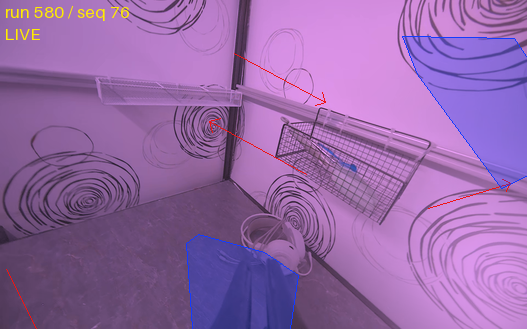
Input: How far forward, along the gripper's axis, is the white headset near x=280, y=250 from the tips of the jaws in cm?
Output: approx. 28.7 centimetres
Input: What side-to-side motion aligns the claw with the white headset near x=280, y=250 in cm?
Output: right: 6.7 centimetres
